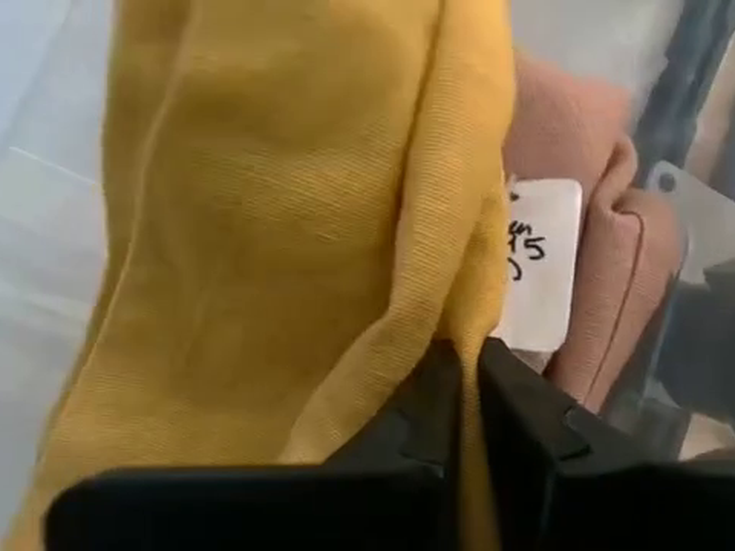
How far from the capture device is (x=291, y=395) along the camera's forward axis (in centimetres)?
12.9

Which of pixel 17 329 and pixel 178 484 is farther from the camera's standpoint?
pixel 17 329

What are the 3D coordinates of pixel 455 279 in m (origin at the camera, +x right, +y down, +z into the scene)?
(0.020, 0.001, 0.108)

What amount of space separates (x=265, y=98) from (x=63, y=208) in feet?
0.445

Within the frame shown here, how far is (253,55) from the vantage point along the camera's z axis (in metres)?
0.119

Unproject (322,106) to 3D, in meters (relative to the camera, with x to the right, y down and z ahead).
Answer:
(-0.010, -0.039, 0.116)

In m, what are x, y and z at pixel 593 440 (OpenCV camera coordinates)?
(0.029, 0.021, 0.062)

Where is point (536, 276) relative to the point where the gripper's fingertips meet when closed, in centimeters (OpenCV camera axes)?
(2.6, -1.9, 3.1)

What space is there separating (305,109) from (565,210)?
80mm

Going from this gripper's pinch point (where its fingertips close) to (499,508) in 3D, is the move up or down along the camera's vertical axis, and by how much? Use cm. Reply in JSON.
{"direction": "down", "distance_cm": 2.0}

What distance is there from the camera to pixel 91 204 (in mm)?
213

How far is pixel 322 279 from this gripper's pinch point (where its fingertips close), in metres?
0.040

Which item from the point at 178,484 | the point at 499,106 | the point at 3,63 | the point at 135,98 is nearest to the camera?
the point at 178,484

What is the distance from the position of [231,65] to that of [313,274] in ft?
0.171

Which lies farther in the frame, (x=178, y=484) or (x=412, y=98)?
(x=412, y=98)

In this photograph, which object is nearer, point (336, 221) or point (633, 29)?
point (336, 221)

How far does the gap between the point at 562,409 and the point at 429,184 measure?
0.055m

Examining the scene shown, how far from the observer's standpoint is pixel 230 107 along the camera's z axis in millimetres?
120

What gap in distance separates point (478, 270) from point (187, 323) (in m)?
0.075

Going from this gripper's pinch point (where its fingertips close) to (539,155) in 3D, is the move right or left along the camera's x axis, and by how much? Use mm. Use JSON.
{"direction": "right", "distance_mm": 36}

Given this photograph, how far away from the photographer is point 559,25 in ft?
0.808

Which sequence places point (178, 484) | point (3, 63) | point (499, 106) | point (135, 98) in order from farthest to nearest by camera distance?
point (3, 63)
point (135, 98)
point (499, 106)
point (178, 484)

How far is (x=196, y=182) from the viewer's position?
12.3cm

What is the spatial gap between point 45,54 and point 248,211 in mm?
153

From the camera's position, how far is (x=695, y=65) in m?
0.247

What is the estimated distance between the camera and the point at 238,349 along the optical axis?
13.0cm

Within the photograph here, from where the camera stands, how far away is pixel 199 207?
0.405ft
